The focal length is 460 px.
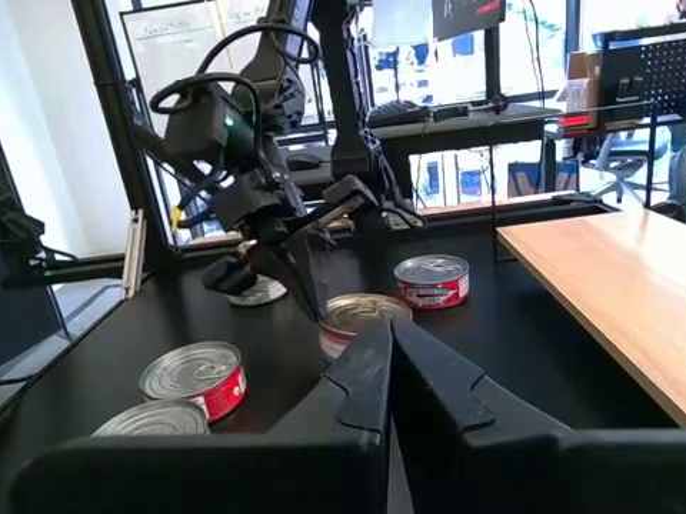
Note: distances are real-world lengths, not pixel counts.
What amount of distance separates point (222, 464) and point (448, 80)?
2.905m

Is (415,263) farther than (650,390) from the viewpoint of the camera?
Yes

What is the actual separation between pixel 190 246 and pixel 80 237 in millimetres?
2452

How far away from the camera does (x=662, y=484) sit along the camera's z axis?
3.6cm

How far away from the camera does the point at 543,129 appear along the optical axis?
3.396 feet

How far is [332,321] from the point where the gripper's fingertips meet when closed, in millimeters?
319

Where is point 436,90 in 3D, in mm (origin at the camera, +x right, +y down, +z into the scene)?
(546, -969, 2708)

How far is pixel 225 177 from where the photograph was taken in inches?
17.02

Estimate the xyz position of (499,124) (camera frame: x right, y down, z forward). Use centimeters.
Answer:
(34.3, -28.9, 101.5)

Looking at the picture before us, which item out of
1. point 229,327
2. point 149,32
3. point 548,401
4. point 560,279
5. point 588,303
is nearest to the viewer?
point 548,401

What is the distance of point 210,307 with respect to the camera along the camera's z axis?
606 mm

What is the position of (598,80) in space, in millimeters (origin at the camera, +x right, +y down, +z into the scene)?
(966, -668, 1742)

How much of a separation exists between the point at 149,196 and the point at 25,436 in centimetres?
41.8

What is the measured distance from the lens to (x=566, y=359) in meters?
0.395

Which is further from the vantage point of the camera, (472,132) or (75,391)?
(472,132)

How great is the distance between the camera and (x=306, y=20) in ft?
1.803

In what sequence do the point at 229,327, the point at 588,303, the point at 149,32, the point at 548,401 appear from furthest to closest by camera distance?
the point at 149,32 > the point at 229,327 > the point at 588,303 > the point at 548,401

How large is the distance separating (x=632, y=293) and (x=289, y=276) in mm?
301

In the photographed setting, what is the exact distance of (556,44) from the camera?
2.484 m

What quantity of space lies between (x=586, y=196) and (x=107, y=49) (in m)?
0.800

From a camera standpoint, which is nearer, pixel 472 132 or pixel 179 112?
pixel 179 112

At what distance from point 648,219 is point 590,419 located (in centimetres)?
34.6

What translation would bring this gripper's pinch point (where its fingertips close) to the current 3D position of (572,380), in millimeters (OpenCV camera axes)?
(171, 80, 259)

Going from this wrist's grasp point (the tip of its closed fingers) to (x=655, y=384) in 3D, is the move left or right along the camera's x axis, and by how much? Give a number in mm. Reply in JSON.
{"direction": "right", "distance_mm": 184}

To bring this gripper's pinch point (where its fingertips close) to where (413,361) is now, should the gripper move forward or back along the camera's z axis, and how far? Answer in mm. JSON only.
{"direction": "back", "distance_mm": 27}

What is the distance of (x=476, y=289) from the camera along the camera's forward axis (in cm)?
54.8

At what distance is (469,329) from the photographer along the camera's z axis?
0.462 m
